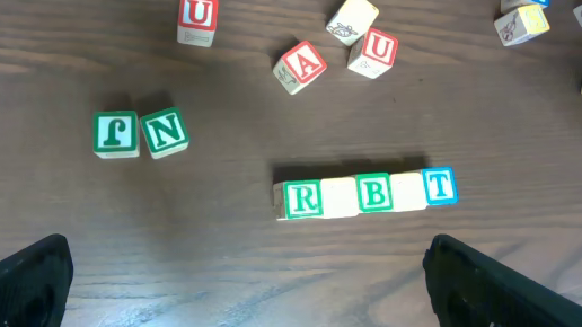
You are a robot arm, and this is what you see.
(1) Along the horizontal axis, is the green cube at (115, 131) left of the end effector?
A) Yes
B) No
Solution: A) Yes
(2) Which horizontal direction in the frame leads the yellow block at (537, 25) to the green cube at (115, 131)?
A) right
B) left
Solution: B) left
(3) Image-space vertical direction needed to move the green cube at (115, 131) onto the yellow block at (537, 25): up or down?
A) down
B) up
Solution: B) up
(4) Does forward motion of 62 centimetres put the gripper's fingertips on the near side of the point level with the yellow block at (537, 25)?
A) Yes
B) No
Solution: B) No
